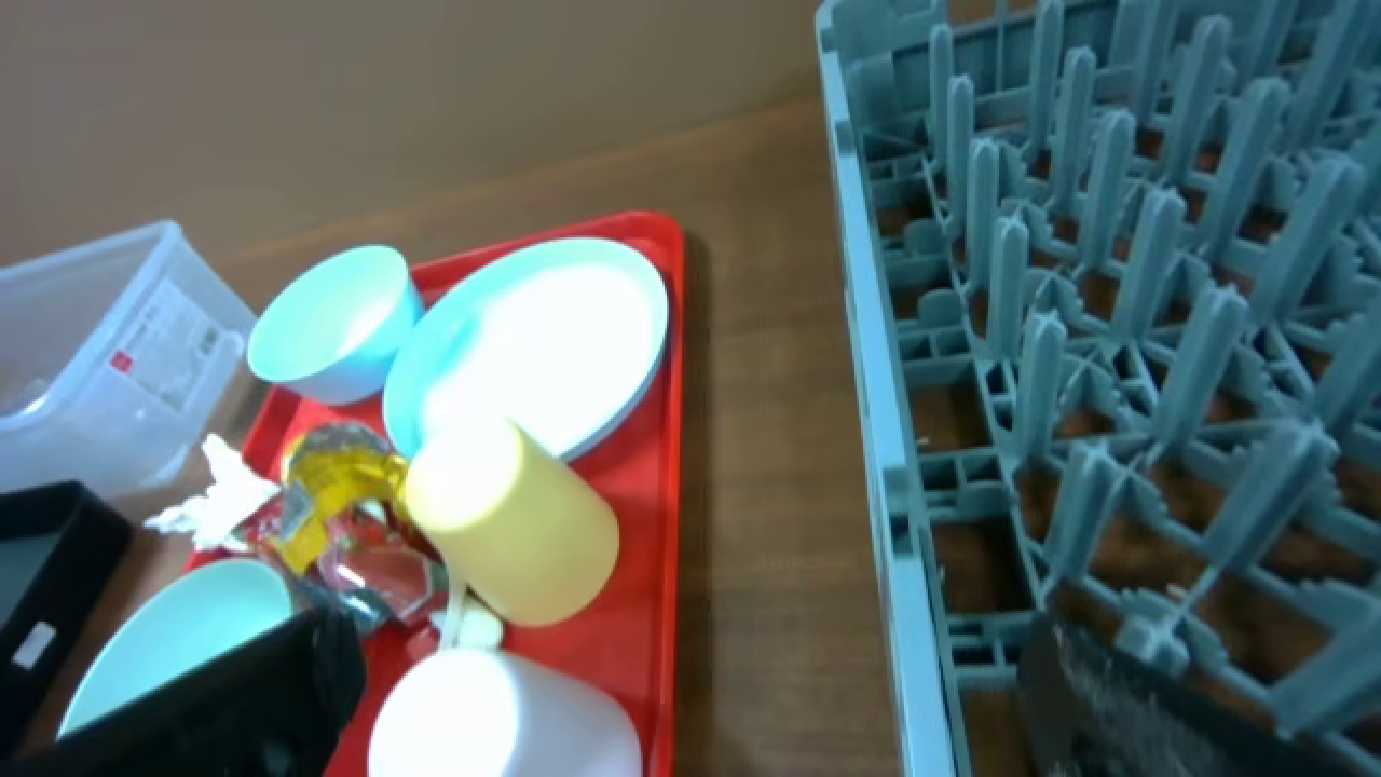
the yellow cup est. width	0.06 metres
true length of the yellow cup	0.10 metres
